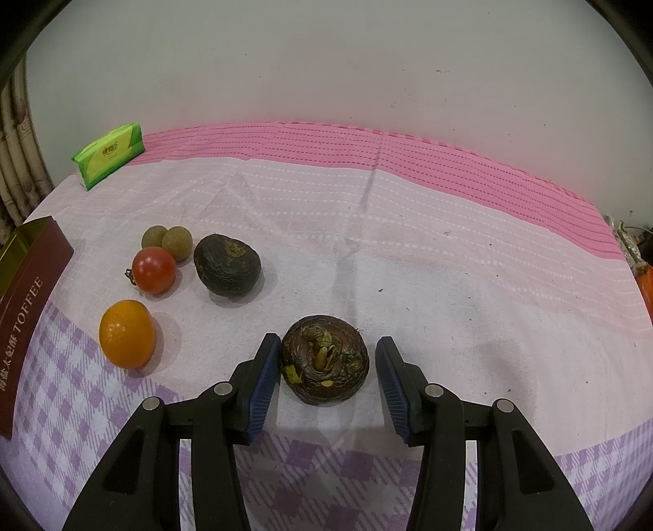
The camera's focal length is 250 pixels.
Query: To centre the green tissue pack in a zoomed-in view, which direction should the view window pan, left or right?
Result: left
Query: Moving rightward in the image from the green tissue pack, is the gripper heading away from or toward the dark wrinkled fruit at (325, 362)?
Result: toward
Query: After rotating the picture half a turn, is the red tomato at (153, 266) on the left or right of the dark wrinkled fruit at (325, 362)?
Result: right
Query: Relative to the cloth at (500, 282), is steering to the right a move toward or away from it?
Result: toward
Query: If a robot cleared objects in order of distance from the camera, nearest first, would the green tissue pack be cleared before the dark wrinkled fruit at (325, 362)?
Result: no
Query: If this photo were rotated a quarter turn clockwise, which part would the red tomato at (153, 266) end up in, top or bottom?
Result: top
